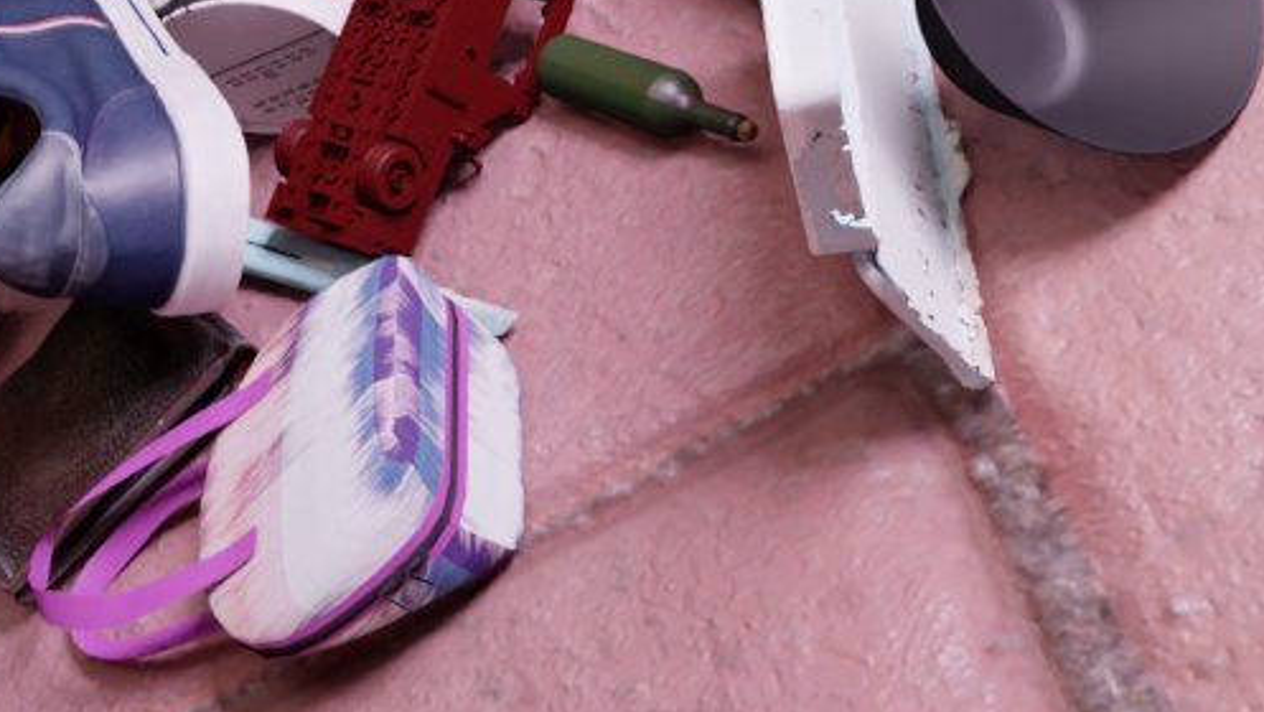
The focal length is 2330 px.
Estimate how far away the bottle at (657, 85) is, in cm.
81.4
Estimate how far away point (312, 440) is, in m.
0.719
